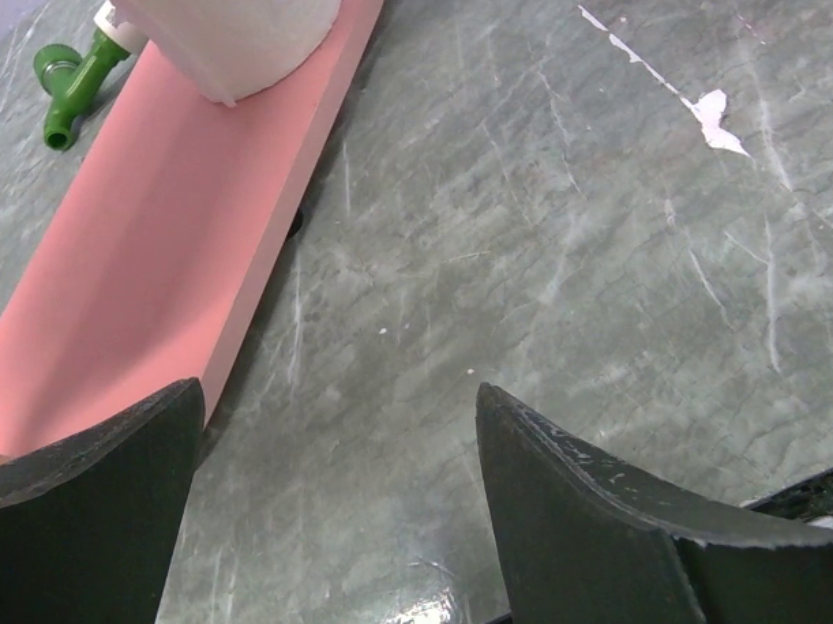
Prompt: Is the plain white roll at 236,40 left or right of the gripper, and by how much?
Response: left by 55 millimetres

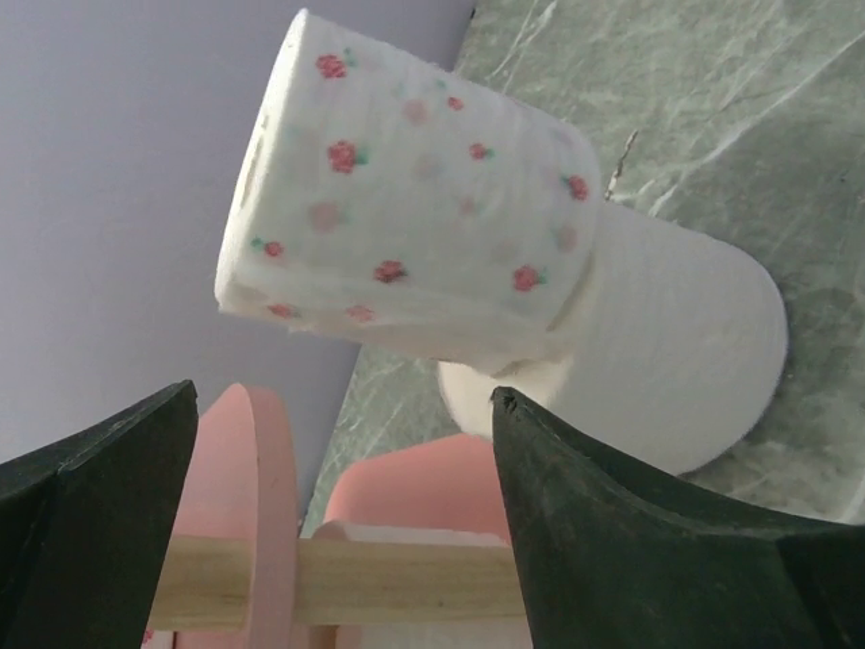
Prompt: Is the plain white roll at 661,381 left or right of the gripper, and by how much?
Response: right by 114 millimetres

